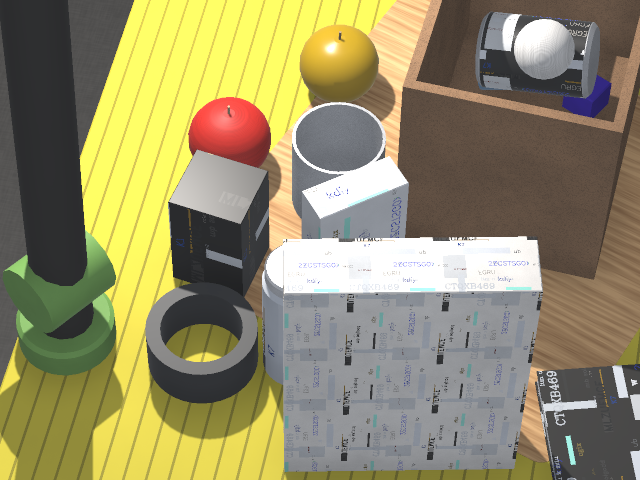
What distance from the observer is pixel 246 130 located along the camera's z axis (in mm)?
2065

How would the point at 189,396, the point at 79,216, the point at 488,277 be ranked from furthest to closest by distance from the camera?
1. the point at 189,396
2. the point at 79,216
3. the point at 488,277

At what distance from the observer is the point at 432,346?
5.770ft

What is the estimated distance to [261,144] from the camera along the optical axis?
207.6cm

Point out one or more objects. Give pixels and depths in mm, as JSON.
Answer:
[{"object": "box", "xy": [407, 351], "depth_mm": 1764}]

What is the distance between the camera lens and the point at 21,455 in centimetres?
192.2

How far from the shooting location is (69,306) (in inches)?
74.80

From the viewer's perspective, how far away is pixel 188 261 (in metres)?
2.012

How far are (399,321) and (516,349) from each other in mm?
108

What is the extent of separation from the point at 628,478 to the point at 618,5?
526 millimetres

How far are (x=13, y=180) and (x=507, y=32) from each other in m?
1.087

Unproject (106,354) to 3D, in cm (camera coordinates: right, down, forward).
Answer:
(-19.9, 10.7, 198.0)

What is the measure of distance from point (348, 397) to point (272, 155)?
1.294 feet

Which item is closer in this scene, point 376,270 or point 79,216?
point 376,270

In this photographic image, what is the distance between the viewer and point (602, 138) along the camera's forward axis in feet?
6.187

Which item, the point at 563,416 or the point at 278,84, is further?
the point at 278,84

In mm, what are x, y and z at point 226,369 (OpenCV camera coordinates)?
(-85, 117, 1924)

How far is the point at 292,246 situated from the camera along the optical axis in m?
1.724
